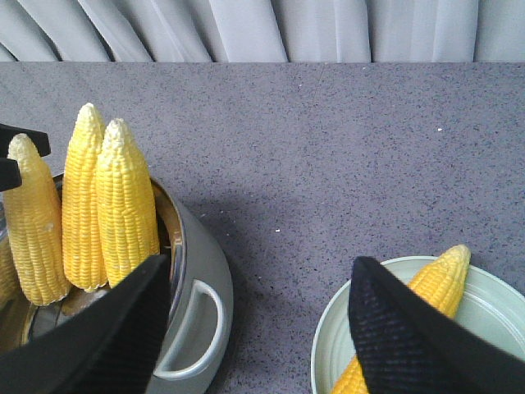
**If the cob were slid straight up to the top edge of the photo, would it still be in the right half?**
no

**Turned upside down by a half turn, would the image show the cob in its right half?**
yes

